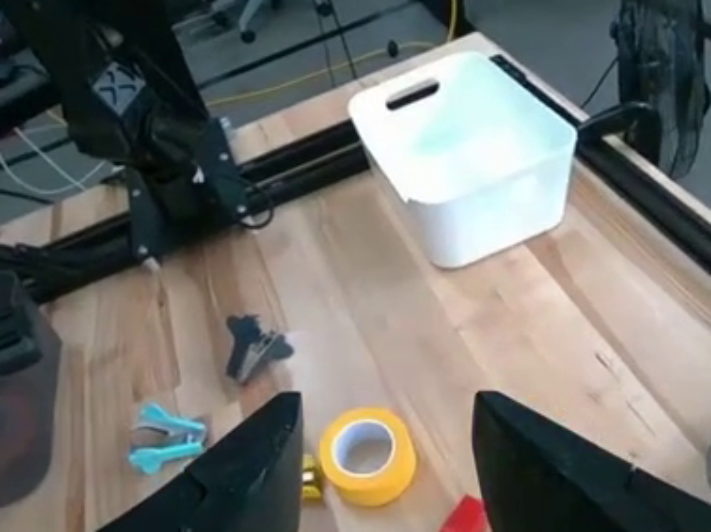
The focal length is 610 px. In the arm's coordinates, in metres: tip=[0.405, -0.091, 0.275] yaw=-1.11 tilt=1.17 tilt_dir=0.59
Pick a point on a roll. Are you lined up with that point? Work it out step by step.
Roll: at (367, 450)
Where the gripper would land if it went straight down: below the image
Gap right in the image ≈ -0.067 m
Gap up in the image ≈ 0.163 m
Image right, in the arm's axes = (cos(yaw), sin(yaw)) = (cos(-1.11), sin(-1.11)) = (0.445, -0.896)
Image up, in the arm's axes = (-sin(yaw), cos(yaw)) = (0.896, 0.445)
Move = gap right × image right + gap up × image up = -0.067 × (0.445, -0.896) + 0.163 × (0.896, 0.445) = (0.116, 0.133) m
Goal = tip + move = (0.405, -0.091) + (0.116, 0.133) = (0.521, 0.042) m
Length of the move = √(0.116² + 0.133²) = 0.176 m
Lined up (within 0.02 m)? 0.176 ≥ 0.02, so no
